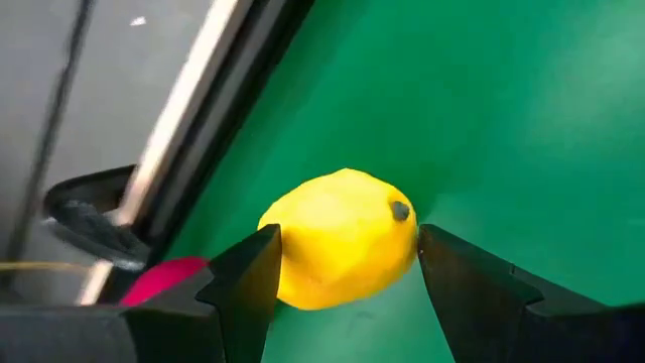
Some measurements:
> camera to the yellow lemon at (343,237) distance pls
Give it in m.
approx. 0.103 m
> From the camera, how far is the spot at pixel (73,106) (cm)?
approx. 161.8 cm
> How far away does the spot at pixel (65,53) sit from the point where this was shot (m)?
approx. 1.552 m
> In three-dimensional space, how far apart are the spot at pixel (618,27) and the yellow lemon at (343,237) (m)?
approx. 0.105 m
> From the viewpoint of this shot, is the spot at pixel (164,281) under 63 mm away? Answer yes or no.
no
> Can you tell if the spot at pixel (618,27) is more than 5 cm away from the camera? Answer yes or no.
yes
